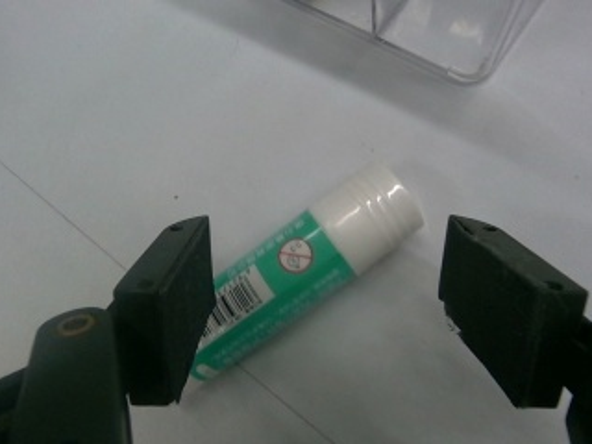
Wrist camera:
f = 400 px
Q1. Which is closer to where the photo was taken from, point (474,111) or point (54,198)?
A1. Point (474,111)

